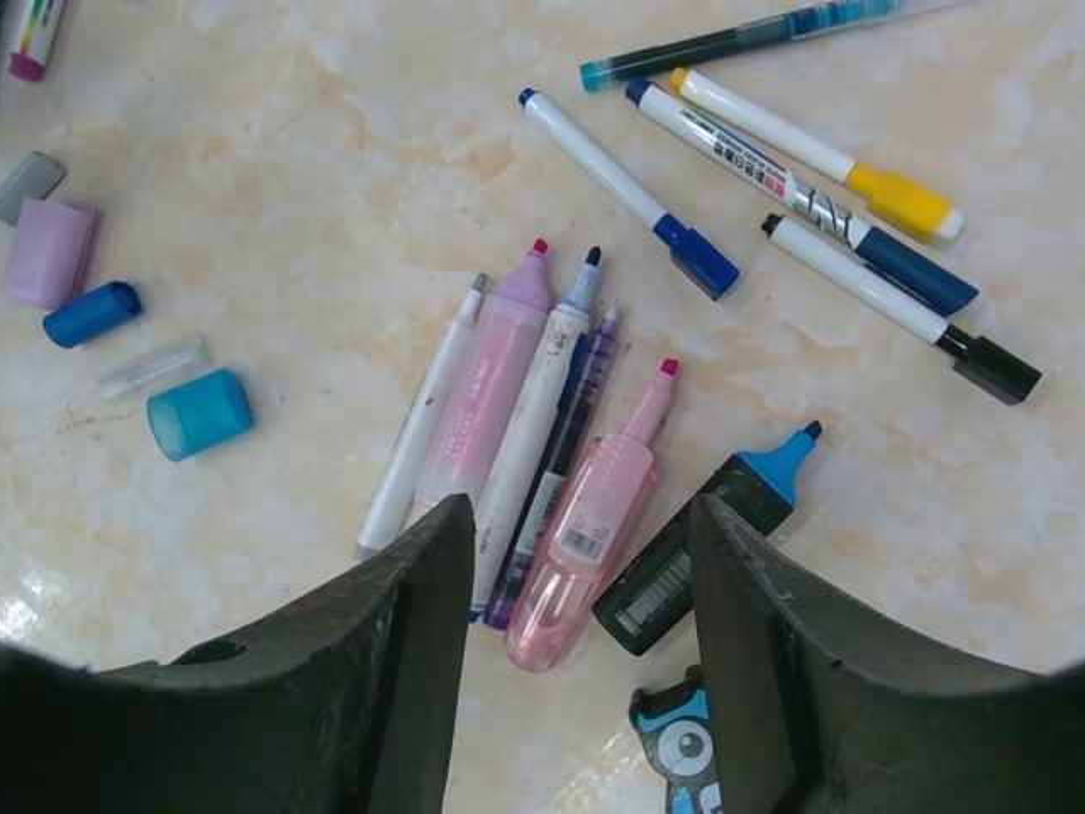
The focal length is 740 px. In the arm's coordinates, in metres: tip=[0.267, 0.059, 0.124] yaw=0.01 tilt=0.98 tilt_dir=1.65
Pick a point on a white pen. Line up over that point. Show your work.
White pen: pixel (389, 507)
Where the gripper would land: (615, 503)
Error right in the image: about -0.080 m
Error up in the image: about -0.002 m
Image right, in the arm's axes = (cos(yaw), sin(yaw)) = (cos(0.01), sin(0.01)) = (1.000, 0.010)
Image up, in the arm's axes = (-sin(yaw), cos(yaw)) = (-0.010, 1.000)
Move = error right * image right + error up * image up = -0.080 * (1.000, 0.010) + (-0.002) * (-0.010, 1.000) = (-0.080, -0.003) m
New position = tip + move = (0.267, 0.059) + (-0.080, -0.003) = (0.187, 0.056) m
Length of the move = sqrt((-0.080)^2 + (-0.003)^2) = 0.080 m
Lined up already (within 0.02 m)? 0.080 >= 0.02, so no
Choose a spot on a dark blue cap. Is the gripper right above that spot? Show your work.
Dark blue cap: pixel (105, 309)
Where the gripper would land: (615, 503)
Error right in the image: about -0.192 m
Error up in the image: about 0.071 m
Image right, in the arm's axes = (cos(yaw), sin(yaw)) = (cos(0.01), sin(0.01)) = (1.000, 0.010)
Image up, in the arm's axes = (-sin(yaw), cos(yaw)) = (-0.010, 1.000)
Move = error right * image right + error up * image up = -0.192 * (1.000, 0.010) + 0.071 * (-0.010, 1.000) = (-0.193, 0.069) m
New position = tip + move = (0.267, 0.059) + (-0.193, 0.069) = (0.074, 0.128) m
Length of the move = sqrt((-0.193)^2 + 0.069^2) = 0.205 m
Lined up (within 0.02 m)? 0.205 >= 0.02, so no
